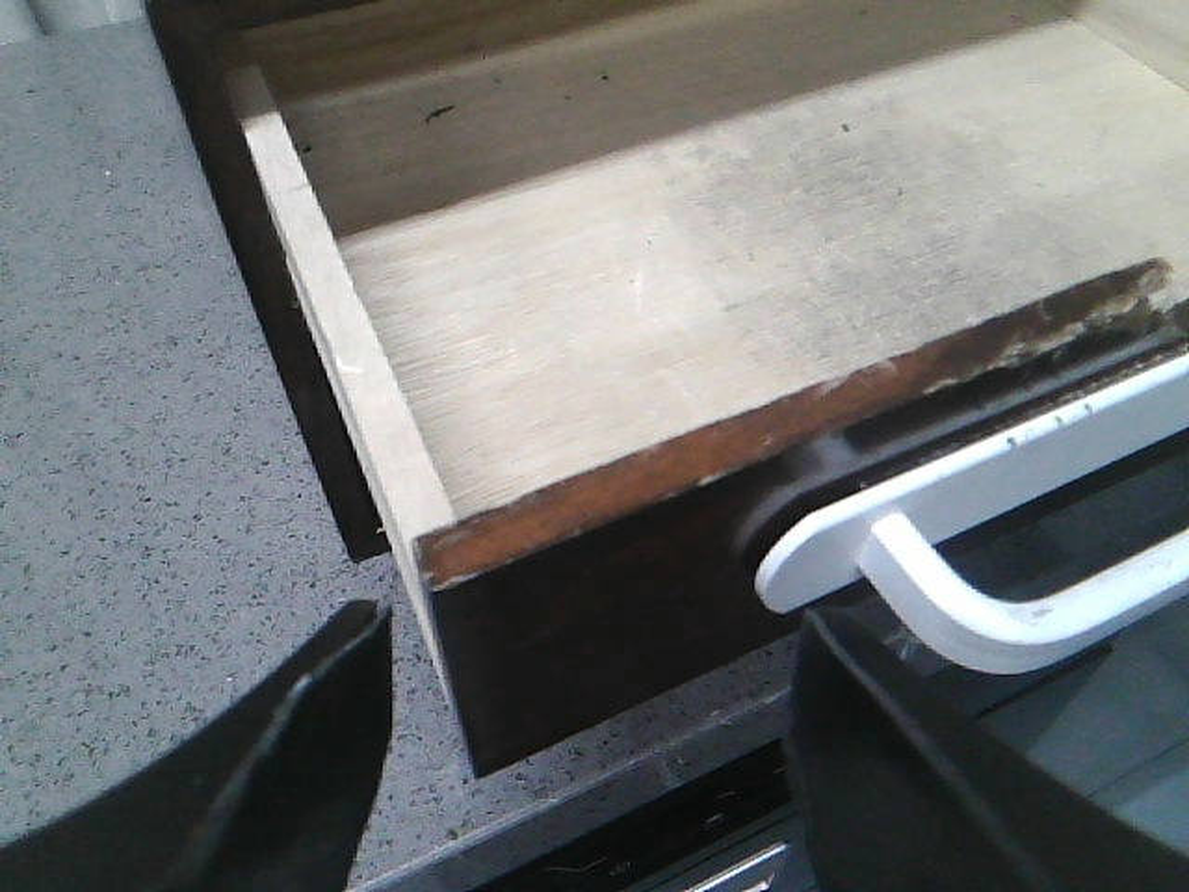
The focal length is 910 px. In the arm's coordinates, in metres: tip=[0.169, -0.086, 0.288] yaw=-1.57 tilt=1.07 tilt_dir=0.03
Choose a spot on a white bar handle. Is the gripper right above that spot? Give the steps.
White bar handle: at (985, 632)
Where the gripper would land: (603, 853)
Error right in the image ≈ 0.061 m
Error up in the image ≈ 0.018 m
Image right, in the arm's axes = (cos(yaw), sin(yaw)) = (cos(-1.57), sin(-1.57)) = (0.001, -1.000)
Image up, in the arm's axes = (-sin(yaw), cos(yaw)) = (1.000, 0.001)
Move = error right × image right + error up × image up = 0.061 × (0.001, -1.000) + 0.018 × (1.000, 0.001) = (0.018, -0.061) m
New position = tip + move = (0.169, -0.086) + (0.018, -0.061) = (0.187, -0.147) m
Distance to move = √(0.018² + (-0.061)²) = 0.064 m
Lined up (within 0.02 m)? 0.064 ≥ 0.02, so no
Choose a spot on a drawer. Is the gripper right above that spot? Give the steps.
Drawer: at (604, 251)
Where the gripper would land: (603, 853)
Error right in the image ≈ 0.000 m
Error up in the image ≈ 0.170 m
Image right, in the arm's axes = (cos(yaw), sin(yaw)) = (cos(-1.57), sin(-1.57)) = (0.001, -1.000)
Image up, in the arm's axes = (-sin(yaw), cos(yaw)) = (1.000, 0.001)
Move = error right × image right + error up × image up = 0.000 × (0.001, -1.000) + 0.170 × (1.000, 0.001) = (0.170, 0.000) m
New position = tip + move = (0.169, -0.086) + (0.170, 0.000) = (0.339, -0.086) m
Distance to move = √(0.170² + 0.000²) = 0.170 m
Lined up (within 0.02 m)? 0.170 ≥ 0.02, so no
